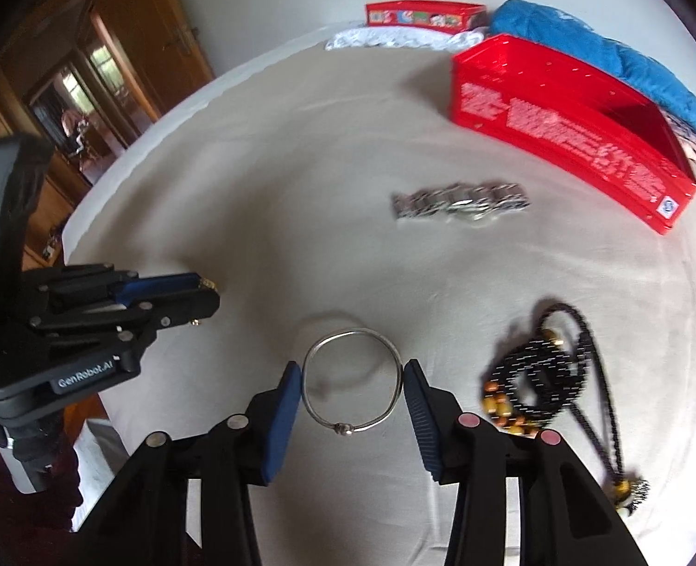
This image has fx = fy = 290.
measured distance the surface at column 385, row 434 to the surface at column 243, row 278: 129 millimetres
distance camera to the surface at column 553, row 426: 100 millimetres
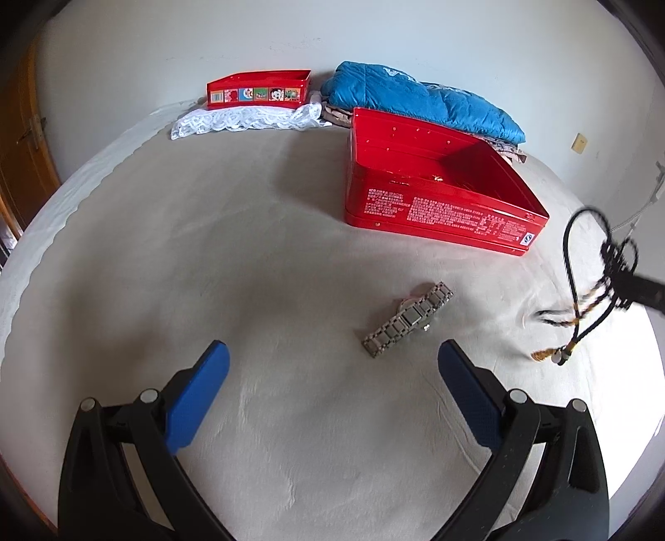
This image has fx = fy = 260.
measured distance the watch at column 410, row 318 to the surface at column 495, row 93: 868 millimetres
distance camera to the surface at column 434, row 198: 223 millimetres
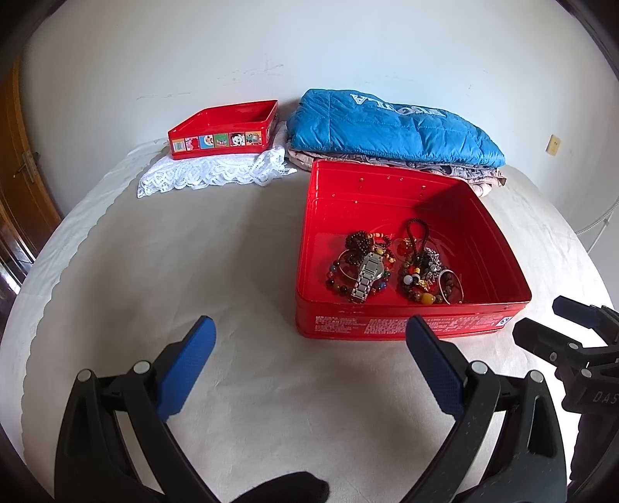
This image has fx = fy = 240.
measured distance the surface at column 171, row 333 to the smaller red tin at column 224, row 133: 385 millimetres
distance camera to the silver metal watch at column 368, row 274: 248 millimetres
